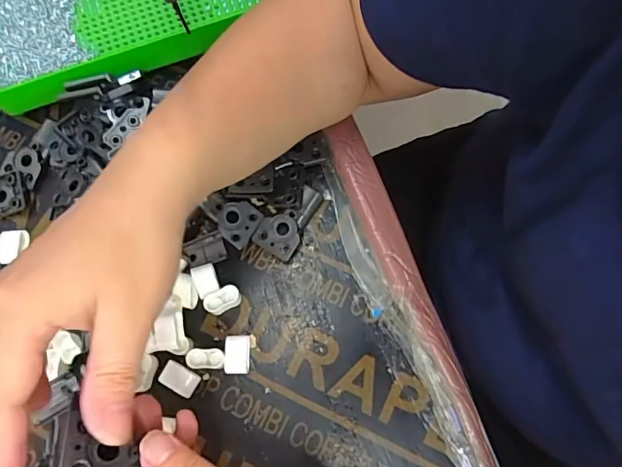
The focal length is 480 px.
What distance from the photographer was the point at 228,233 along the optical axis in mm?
367

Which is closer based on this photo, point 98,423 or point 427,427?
point 98,423

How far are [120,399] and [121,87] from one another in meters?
0.256

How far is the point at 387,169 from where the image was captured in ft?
1.881

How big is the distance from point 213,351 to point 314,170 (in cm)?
16.1

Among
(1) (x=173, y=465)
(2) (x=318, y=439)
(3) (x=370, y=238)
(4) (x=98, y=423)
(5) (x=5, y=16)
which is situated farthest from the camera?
(5) (x=5, y=16)

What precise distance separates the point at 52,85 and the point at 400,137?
0.368 m

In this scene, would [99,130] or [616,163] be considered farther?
[99,130]

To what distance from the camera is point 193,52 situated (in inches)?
16.00

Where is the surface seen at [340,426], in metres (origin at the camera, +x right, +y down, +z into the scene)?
(0.020, 0.132, 0.329)

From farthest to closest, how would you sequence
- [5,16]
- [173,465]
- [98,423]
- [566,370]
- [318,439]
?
[5,16] → [318,439] → [566,370] → [173,465] → [98,423]

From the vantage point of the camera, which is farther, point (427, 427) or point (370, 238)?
point (370, 238)

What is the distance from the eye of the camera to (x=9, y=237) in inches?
14.56

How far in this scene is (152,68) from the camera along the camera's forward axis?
407mm

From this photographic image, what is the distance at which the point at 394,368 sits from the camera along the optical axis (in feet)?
1.113

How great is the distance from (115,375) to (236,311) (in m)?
0.149

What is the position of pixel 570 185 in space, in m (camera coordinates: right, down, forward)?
(0.128, -0.024, 0.238)

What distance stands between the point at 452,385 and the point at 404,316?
57 mm

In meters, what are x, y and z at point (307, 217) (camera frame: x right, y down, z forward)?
(-0.002, -0.012, 0.373)

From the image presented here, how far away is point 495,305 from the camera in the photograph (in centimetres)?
34.8

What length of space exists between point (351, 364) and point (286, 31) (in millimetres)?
229

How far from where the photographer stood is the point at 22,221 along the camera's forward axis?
1.262 ft

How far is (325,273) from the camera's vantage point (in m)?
0.362
